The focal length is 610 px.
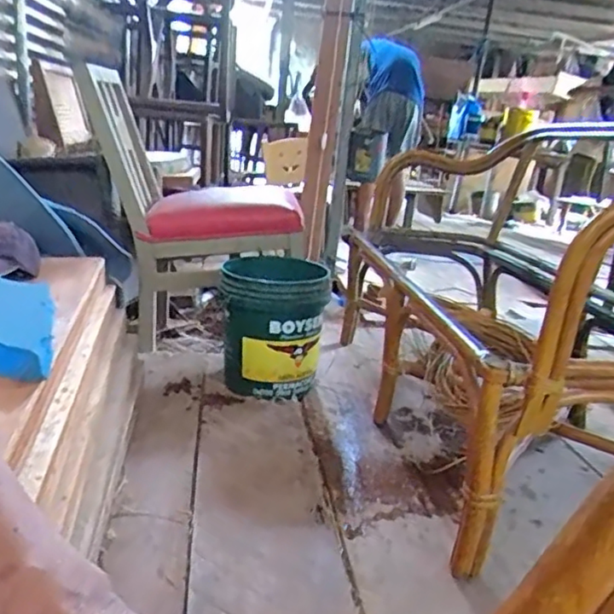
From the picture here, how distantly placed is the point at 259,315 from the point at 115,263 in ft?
1.438

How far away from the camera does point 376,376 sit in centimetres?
180.3

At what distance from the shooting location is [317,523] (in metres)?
1.122

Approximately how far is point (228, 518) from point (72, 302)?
52.1cm

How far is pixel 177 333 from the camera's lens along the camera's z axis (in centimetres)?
229.8

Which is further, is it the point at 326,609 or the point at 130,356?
the point at 130,356

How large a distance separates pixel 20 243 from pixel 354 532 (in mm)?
897

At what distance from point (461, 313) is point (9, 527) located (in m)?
1.350

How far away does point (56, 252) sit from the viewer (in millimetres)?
1519

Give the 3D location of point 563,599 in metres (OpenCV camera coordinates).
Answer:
(0.109, 0.124, 0.257)

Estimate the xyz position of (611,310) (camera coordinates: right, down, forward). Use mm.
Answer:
(730, 9, 1455)

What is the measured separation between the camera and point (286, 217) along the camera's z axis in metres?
1.844

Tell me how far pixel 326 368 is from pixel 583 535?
1.699m

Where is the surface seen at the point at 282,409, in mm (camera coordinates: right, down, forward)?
(-63, 266, 1566)

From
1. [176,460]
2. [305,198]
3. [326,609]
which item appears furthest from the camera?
[305,198]

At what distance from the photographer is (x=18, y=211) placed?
4.736 feet

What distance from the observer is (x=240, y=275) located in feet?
5.130

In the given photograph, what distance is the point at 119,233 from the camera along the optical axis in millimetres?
1787

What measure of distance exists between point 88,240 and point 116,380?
16.92 inches

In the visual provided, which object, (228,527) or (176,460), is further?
(176,460)

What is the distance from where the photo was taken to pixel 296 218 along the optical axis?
184.5cm

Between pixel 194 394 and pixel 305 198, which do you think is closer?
pixel 194 394

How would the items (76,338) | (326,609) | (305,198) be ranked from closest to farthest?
(326,609), (76,338), (305,198)
